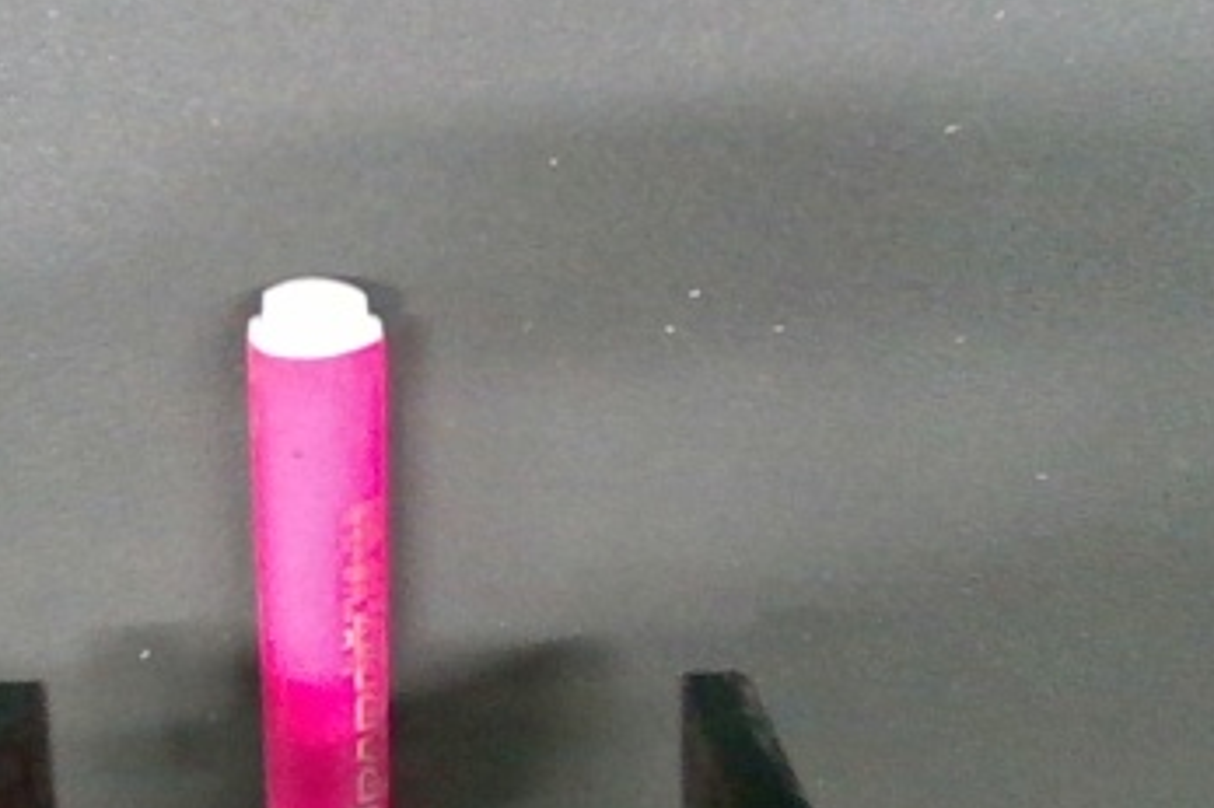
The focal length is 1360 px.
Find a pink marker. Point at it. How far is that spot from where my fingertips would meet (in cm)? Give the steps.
Where the fingertips would meet: pixel (370, 786), depth ≈ 16.4 cm
Pink marker: pixel (323, 645), depth ≈ 15.0 cm
Forward = object depth - fingertip depth = 15.0 - 16.4 = -1.4 cm
Right of the fingertips ≈ -0.4 cm
Down from the fingertips ≈ -2.1 cm
Total distance = sqrt(forward^2 + right^2 + down^2) = sqrt((-1.4)^2 + (-0.4)^2 + (-2.1)^2) = 2.6 cm
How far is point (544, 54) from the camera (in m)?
0.15
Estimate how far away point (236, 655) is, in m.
0.17
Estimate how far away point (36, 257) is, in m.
0.16
